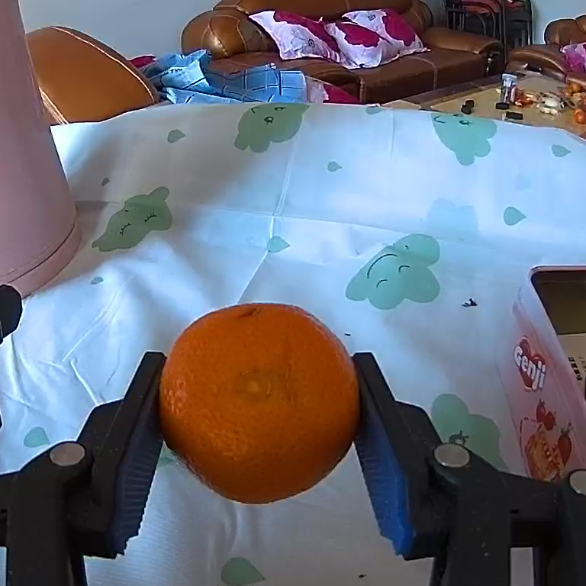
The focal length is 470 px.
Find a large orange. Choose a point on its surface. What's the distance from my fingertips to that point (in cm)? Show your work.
Where the fingertips would meet: pixel (258, 372), depth ≈ 12.9 cm
Large orange: pixel (259, 391), depth ≈ 8.9 cm
Forward = object depth - fingertip depth = 8.9 - 12.9 = -4.0 cm
Right of the fingertips ≈ 0.0 cm
Down from the fingertips ≈ -0.8 cm
Straight-line distance = sqrt(forward^2 + right^2 + down^2) = sqrt((-4.0)^2 + 0.0^2 + (-0.8)^2) = 4.1 cm
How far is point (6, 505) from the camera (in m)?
0.063
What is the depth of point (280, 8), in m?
2.484
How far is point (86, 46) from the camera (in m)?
1.176
